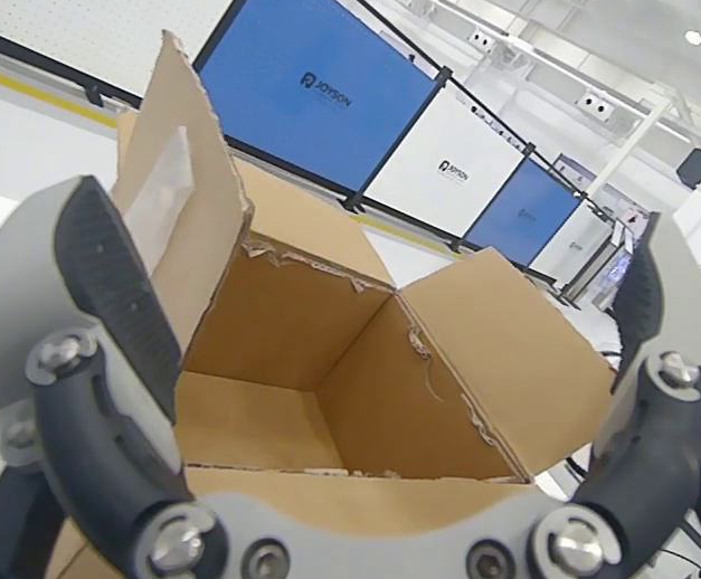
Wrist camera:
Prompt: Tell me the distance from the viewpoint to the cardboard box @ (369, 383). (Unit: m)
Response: 0.55 metres.

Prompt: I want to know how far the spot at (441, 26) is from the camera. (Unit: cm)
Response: 668 centimetres.

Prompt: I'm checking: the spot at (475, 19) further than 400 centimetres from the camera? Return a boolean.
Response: True

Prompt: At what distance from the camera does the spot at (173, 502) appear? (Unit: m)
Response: 0.08 metres.

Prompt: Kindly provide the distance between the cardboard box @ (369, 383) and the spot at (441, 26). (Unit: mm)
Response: 7224 millimetres.

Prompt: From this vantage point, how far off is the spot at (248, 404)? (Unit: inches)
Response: 21 inches.

